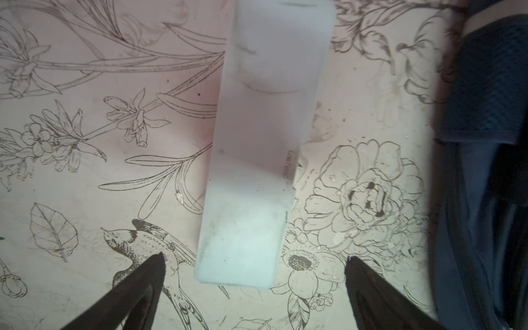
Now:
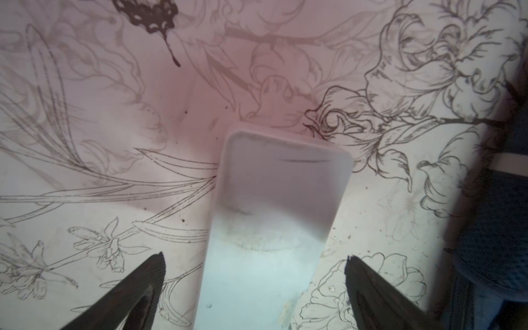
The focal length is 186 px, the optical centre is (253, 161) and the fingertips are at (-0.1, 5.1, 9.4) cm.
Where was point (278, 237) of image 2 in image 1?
[279, 78]
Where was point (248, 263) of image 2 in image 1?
[255, 108]
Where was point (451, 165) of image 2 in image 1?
[426, 48]
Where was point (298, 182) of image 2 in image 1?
[293, 26]
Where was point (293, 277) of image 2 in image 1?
[294, 125]
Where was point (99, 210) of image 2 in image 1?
[130, 80]
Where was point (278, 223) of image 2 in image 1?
[278, 64]
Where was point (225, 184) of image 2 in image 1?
[235, 22]
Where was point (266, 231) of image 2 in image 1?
[269, 71]
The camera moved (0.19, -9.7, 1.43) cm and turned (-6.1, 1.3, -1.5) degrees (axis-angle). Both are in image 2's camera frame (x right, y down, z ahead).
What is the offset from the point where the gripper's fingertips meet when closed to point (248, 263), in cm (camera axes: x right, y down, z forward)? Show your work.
Same point in image 1: (255, 108)
Lens distortion: small
Corrected for the turn = (255, 108) rotated by (6.1, -1.3, 1.5) degrees = (252, 86)
Parallax in y = 86 - 263 = -177 px
Pixels from centre = 86 - 161 = -75 px
Depth = (focal length * move down - pixels from centre * move ahead) / parallax = (186 * (-9.7) - (-75) * 1.43) / (-177) = (-1804.2 - (-107.25)) / (-177) = -1696.95 / (-177) = 9.6 cm
Right of the camera: about -0.3 cm
Down from the camera: about 4.9 cm
Offset = (right, down, depth) - fingertips = (-0.3, 4.9, 9.6) - (-0.1, 5.1, 9.4) = (-0.2, -0.2, 0.2) cm
Would the fingertips close on that exact spot? yes
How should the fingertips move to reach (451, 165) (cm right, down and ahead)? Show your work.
Same point in image 1: (426, 48)
Lens distortion: small
Corrected for the turn = (426, 48) rotated by (6.1, -1.3, 1.5) degrees = (434, 27)
Parallax in y = 27 - 165 = -138 px
Pixels from centre = 27 - 161 = -134 px
Depth = (focal length * move down - pixels from centre * move ahead) / parallax = (186 * (-9.7) - (-134) * 1.43) / (-138) = (-1804.2 - (-191.62)) / (-138) = -1612.58 / (-138) = 11.7 cm
Right of the camera = (x - centre x) * depth / focal length = (451 - 253) * 11.7 / 186 = 12.5 cm
Down from the camera = (y - centre y) * depth / focal length = (165 - 161) * 11.7 / 186 = 0.3 cm
Offset = (right, down, depth) - fingertips = (12.5, 0.3, 11.7) - (-0.1, 5.1, 9.4) = (12.6, -4.8, 2.3) cm
Would the fingertips close on that exact spot? no
